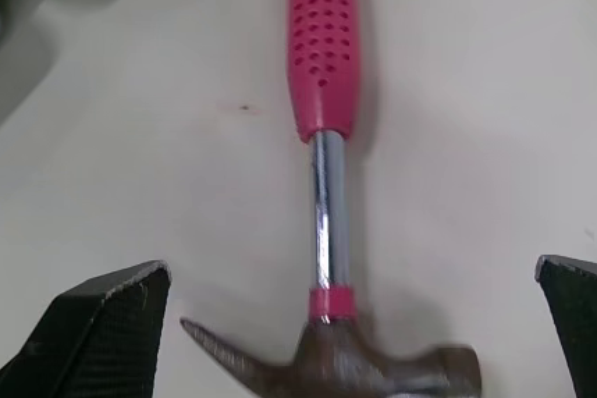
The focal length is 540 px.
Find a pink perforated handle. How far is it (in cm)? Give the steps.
Position in the image: (324, 41)
Edge pixels: (288, 20), (356, 19)
Size in the image = √((356 − 288)² + (20 − 19)²) = 68 px
Physical size ≈ 2.0 cm
Distance = focal length × physical size / size in the image = 540 × 2.0 / 68 = 15.9 cm
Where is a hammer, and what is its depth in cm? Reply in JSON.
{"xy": [337, 381], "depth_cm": 13.0}
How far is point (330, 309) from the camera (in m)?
0.133
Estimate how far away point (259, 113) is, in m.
0.155
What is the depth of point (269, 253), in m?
0.143
